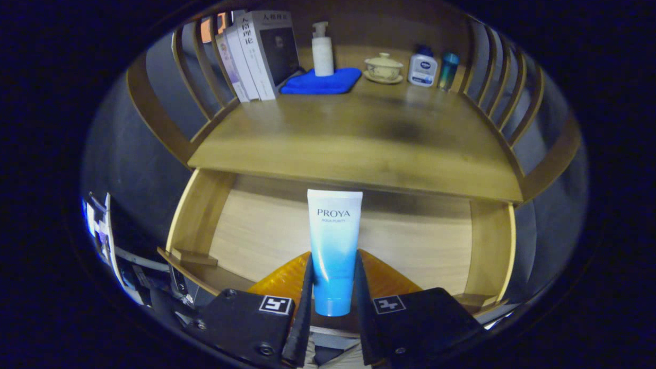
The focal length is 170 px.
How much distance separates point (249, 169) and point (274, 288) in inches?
6.06

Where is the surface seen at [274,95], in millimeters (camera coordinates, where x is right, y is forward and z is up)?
(-108, 284, 202)

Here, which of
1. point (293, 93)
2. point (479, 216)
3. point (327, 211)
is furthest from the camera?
point (293, 93)

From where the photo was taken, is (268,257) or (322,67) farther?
(322,67)

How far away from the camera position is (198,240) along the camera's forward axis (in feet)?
0.724

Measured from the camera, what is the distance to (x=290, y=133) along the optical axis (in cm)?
21.6

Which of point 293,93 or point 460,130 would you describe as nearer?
point 460,130

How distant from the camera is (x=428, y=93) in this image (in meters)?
0.274

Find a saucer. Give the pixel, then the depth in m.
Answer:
(382,81), 0.282 m

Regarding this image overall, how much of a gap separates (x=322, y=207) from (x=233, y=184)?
28.7 cm

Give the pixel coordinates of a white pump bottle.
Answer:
(322, 51)

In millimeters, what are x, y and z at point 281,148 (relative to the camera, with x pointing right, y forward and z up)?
(-58, 201, 50)

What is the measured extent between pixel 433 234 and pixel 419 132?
0.590ft

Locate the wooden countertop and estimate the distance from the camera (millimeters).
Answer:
(359, 141), 194 millimeters

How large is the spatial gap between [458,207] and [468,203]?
0.092ft

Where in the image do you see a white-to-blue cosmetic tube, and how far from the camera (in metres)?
[333, 247], 0.120 metres

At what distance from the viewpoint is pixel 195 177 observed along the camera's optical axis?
21.9 centimetres

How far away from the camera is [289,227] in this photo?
26.6 centimetres

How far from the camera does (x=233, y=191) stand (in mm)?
317

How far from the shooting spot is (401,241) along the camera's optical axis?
227 mm

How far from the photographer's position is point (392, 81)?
279 millimetres

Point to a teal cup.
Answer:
[448, 70]

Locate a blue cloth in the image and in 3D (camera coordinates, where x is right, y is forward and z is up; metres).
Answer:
[322,81], at (-0.015, 0.278, 0.232)
